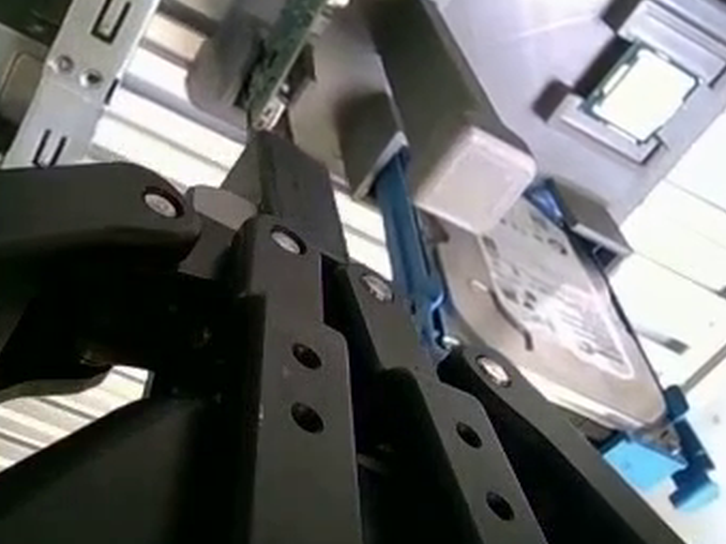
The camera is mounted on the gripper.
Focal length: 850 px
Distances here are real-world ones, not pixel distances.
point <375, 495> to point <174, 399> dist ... 2.3 cm.
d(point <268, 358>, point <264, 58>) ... 24.1 cm.
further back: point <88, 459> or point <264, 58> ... Point <264, 58>.
